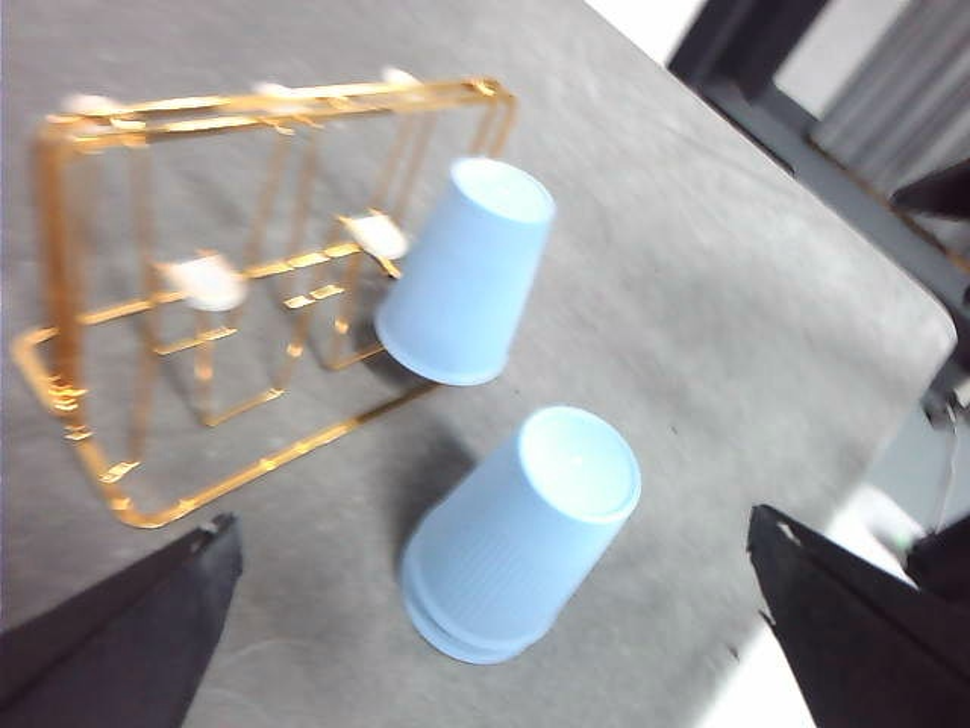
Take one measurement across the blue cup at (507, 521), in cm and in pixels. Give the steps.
True span ≈ 6.9 cm
Edges: (465, 479), (575, 589)
Span in pixels = √((575 - 465)² + (589 - 479)²) = 156 px
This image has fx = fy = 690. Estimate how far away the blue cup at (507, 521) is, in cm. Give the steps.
Depth = focal length · true span / span in pixels = 690 · 6.9 / 156 = 30.5 cm
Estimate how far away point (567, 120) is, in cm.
76.2
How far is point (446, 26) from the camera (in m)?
0.789
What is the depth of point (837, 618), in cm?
9.4
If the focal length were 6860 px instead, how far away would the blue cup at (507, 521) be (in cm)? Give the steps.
Depth = focal length · true span / span in pixels = 6860 · 6.9 / 156 = 303.4 cm
